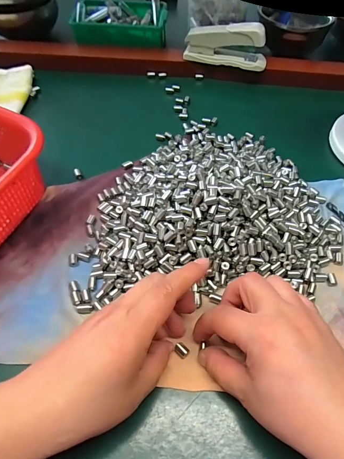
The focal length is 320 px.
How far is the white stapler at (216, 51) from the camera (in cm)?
47.2
